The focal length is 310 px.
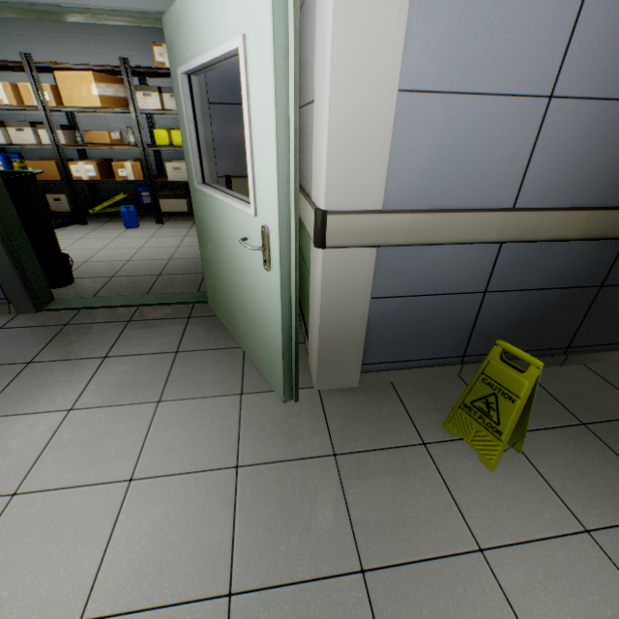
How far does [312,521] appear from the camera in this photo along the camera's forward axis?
134cm

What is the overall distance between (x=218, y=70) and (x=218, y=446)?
2.44 m

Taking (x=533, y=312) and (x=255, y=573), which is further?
(x=533, y=312)

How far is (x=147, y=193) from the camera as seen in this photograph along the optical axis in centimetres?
547

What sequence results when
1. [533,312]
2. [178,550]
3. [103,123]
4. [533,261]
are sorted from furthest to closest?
[103,123] → [533,312] → [533,261] → [178,550]

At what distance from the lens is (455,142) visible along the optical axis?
142cm

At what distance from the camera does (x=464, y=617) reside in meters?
1.09

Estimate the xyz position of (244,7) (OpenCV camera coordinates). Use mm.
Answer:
(-237, -1097, 1123)

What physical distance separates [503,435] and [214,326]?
2.15 metres

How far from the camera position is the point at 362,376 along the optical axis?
6.70 feet

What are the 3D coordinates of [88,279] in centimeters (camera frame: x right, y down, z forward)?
(-244, -34, 342)

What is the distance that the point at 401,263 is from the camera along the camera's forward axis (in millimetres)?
1689

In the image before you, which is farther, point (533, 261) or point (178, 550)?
point (533, 261)

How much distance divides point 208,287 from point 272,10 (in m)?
2.06

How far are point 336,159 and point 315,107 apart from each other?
0.31 m

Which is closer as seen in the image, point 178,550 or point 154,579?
point 154,579

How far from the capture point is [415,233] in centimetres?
156

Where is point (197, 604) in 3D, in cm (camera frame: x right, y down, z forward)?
(-40, 105, 110)

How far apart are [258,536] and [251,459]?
0.36m

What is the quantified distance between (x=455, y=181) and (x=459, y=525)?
1572 mm

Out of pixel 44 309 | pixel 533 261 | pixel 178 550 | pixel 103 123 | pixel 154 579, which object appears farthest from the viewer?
pixel 103 123

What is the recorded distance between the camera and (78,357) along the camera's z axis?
2.27 m

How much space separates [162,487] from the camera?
1459 mm
